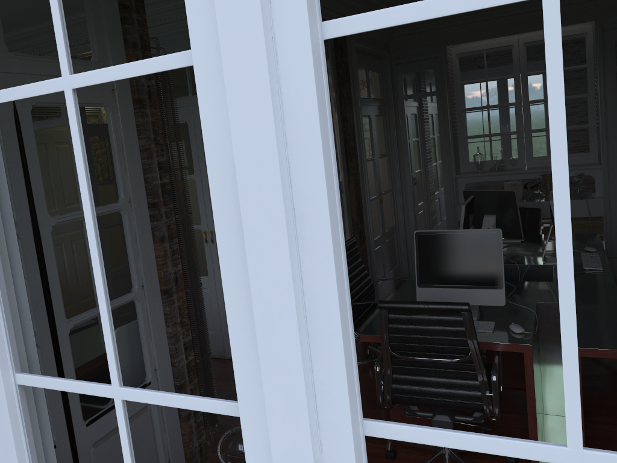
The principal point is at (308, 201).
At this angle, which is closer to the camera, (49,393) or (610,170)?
(49,393)

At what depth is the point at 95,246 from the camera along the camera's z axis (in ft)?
3.02

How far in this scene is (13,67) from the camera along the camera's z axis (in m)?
2.01

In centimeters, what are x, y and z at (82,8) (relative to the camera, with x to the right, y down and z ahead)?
(-176, -150, 415)

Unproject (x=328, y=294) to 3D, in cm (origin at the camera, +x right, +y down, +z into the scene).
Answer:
(3, 12, 72)

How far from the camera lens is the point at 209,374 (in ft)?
9.70

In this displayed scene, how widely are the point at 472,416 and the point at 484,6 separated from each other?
2554 millimetres

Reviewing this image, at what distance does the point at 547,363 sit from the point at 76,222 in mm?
2666

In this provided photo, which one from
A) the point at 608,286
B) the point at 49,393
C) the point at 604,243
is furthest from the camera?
the point at 604,243

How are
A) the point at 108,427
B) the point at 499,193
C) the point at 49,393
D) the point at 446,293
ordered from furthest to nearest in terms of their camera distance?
1. the point at 499,193
2. the point at 446,293
3. the point at 108,427
4. the point at 49,393

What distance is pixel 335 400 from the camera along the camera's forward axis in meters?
0.74

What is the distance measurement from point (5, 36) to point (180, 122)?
1.78 metres

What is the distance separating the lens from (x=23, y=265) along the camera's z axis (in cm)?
203

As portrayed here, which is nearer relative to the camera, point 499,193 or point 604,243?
point 499,193

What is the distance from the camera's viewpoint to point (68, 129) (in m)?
2.25

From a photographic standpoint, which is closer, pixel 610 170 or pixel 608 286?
pixel 608 286

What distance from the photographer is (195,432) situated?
2.85 m

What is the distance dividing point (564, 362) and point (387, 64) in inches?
229

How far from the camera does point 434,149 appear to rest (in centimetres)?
851

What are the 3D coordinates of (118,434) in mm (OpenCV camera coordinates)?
(-860, 1053, 2415)

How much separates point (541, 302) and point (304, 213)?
2778mm

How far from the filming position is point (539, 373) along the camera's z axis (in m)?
2.98

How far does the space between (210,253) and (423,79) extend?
3289mm
